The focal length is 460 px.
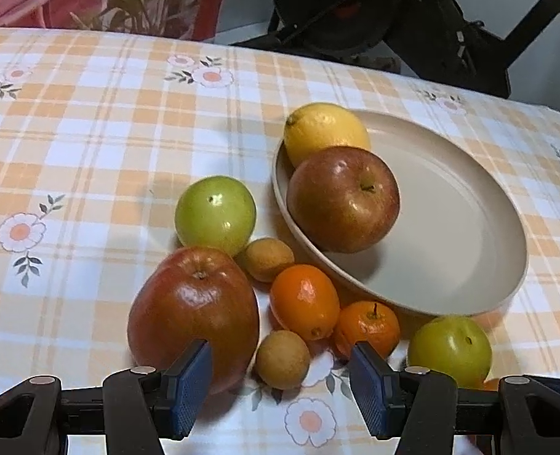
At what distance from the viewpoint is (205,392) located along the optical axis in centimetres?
12.9

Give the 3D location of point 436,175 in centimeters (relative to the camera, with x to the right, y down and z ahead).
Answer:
(13.0, -4.4, 36.7)

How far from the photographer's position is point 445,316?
0.230 m

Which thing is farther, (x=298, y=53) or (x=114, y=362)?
(x=298, y=53)

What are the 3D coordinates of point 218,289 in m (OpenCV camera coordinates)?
(-0.026, 0.026, 0.191)

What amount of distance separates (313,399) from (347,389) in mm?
21

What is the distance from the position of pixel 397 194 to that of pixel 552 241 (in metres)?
0.206

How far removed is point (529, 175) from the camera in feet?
1.399

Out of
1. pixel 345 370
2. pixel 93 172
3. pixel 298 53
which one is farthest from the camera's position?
pixel 298 53

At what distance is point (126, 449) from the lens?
0.069 m

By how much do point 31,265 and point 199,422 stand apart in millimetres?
128

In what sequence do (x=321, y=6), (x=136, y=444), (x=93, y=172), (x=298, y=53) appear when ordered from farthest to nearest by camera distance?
(x=298, y=53)
(x=321, y=6)
(x=93, y=172)
(x=136, y=444)

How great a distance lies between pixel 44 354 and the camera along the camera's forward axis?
0.201 metres

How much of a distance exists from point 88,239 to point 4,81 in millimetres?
204

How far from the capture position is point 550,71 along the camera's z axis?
1208mm

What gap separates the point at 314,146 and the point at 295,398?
0.153 meters

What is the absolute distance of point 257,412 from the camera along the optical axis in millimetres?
212

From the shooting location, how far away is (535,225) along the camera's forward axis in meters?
0.371

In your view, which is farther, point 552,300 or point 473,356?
point 552,300

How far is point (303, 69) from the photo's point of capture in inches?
17.95

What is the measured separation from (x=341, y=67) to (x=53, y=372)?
16.40 inches

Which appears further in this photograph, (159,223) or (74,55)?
(74,55)

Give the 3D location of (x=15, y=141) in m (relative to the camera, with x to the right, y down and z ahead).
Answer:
(-0.192, -0.063, 0.291)
